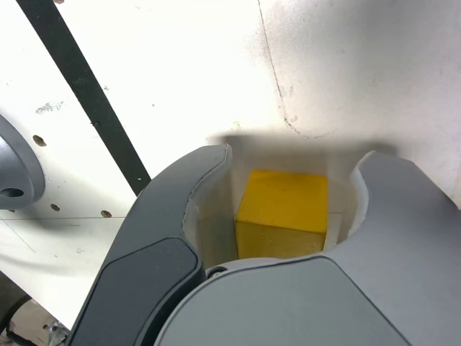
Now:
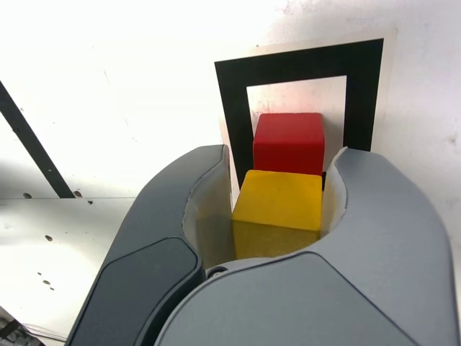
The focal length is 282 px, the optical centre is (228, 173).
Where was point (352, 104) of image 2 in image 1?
out of view
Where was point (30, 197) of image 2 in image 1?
[109, 215]
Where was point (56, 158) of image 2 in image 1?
[151, 162]
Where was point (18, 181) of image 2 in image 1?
[95, 195]
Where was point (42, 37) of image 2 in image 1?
out of view
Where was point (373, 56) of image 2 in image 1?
out of view
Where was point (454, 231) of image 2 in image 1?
out of view
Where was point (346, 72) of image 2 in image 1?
out of view
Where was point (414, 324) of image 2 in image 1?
on the gripper
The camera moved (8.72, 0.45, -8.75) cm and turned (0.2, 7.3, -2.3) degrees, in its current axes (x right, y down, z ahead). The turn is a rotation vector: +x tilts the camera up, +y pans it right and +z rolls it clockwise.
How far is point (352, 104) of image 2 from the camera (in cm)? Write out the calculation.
Match in image 1: out of view, so can't triangulate
Estimated depth ~ 17.7 cm
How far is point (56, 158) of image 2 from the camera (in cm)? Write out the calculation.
Match in image 1: (151, 162)
Lens distortion: small
Corrected for the turn = (151, 162) rotated by (-0.2, -7.3, 2.3) degrees = (111, 159)
Shift in x = 111 - 56 = 55 px
Pixels from centre = 111 - 228 = -117 px
Depth = (focal length * move right - pixels from centre * move ahead) / shift = (282 * 8.72 - (-117) * (-8.75)) / 55 = (2459.04 - 1023.75) / 55 = 1435.29 / 55 = 26.1 cm
